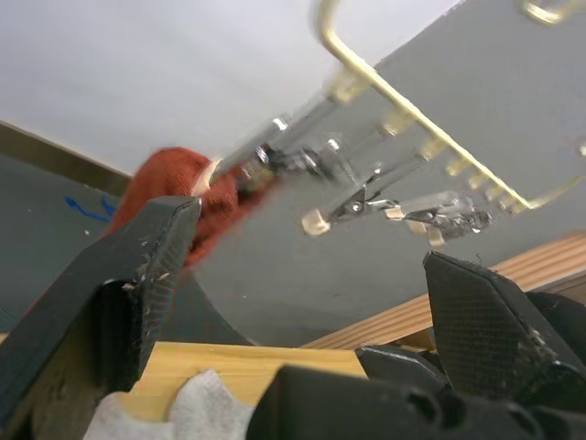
The point at (524, 398) sits 6.5 cm from the camera.
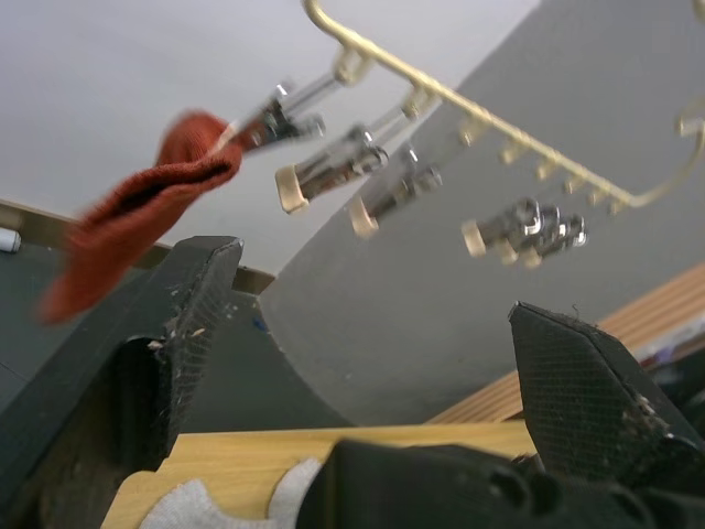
The point at (627, 445) sits 6.7 cm from the camera.
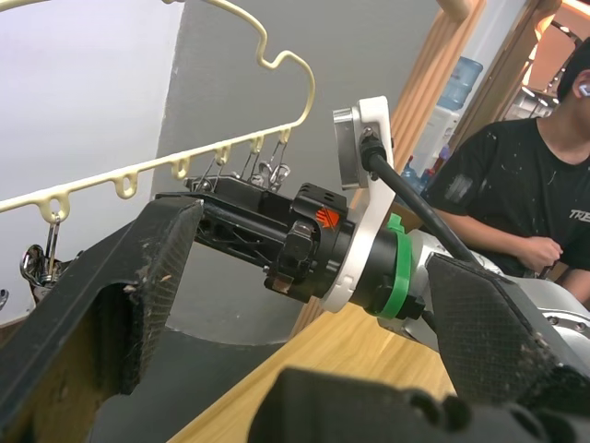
The point at (547, 232) sits 92.2 cm from the camera.
